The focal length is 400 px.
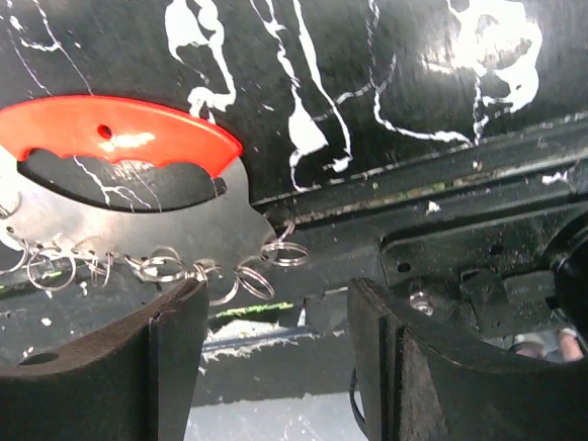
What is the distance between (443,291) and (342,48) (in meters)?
0.124

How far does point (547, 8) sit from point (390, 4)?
51mm

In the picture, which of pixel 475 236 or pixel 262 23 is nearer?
pixel 262 23

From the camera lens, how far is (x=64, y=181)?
0.632ft

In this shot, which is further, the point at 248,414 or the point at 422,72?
the point at 248,414

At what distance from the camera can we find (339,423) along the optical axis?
0.265 meters

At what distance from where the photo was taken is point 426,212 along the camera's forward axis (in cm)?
17.9

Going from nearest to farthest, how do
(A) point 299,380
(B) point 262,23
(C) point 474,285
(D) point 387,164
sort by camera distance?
(B) point 262,23 → (D) point 387,164 → (C) point 474,285 → (A) point 299,380

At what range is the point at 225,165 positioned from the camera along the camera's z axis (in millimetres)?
174

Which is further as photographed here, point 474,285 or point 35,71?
point 474,285

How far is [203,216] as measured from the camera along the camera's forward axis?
0.192 meters

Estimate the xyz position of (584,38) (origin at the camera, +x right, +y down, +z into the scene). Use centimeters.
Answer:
(9.8, -6.1, 13.7)

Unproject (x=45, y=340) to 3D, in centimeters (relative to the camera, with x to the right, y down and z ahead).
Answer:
(-17.0, 8.2, 26.4)

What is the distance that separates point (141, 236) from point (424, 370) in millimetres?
163

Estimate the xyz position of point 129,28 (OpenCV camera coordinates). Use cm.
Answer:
(-6.4, -7.4, 15.3)

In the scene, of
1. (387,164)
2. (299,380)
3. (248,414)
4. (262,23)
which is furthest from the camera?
(248,414)

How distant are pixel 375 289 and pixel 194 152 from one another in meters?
0.097

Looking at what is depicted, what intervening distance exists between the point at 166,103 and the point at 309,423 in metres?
0.224

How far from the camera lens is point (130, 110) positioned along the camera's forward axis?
0.540 feet

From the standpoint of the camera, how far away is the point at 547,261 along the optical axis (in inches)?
6.87

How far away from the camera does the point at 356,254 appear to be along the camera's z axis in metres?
0.195

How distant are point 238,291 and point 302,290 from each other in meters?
0.035

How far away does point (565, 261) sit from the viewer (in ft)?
0.524
